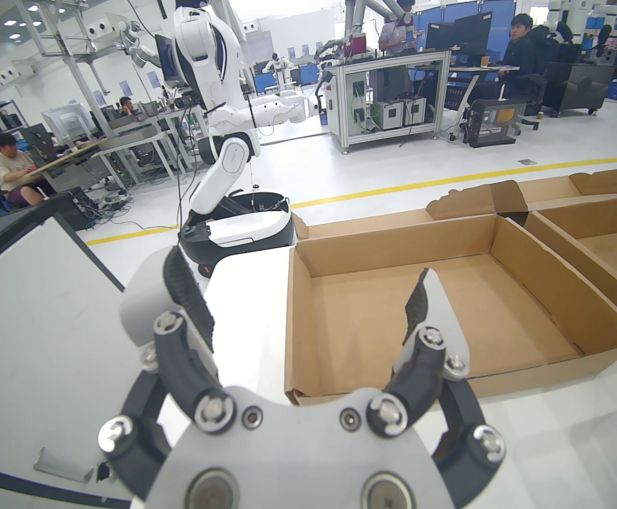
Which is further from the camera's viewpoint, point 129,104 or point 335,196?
point 129,104

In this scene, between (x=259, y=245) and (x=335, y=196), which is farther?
(x=335, y=196)

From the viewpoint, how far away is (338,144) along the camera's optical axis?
10.453 ft

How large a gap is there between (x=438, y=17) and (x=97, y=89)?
501.9 centimetres

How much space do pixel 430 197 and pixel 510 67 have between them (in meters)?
1.924

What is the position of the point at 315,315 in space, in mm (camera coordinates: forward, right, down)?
(327, 21, 82)

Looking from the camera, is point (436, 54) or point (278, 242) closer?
point (278, 242)

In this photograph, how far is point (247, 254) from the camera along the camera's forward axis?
0.479 meters

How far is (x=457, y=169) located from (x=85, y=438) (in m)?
2.831

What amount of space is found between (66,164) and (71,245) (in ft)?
11.937

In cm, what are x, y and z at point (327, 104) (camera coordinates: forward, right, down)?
(303.1, 35.7, -206.1)

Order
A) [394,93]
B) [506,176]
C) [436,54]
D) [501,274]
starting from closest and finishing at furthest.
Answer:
1. [501,274]
2. [506,176]
3. [436,54]
4. [394,93]

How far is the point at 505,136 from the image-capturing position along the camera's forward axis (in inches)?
96.43

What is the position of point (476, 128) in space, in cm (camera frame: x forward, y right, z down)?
(238.7, 191.5, -141.2)

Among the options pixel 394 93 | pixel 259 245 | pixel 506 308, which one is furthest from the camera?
pixel 394 93

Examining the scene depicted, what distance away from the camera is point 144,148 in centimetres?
327.4

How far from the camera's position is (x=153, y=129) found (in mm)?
3019

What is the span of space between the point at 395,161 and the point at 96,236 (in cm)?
338.3

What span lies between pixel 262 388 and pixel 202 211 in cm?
132.2

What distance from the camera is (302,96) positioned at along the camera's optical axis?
0.980 metres

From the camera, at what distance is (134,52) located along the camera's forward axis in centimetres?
232.4

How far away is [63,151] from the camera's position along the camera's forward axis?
282.3 cm

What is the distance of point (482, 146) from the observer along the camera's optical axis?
96.42 inches
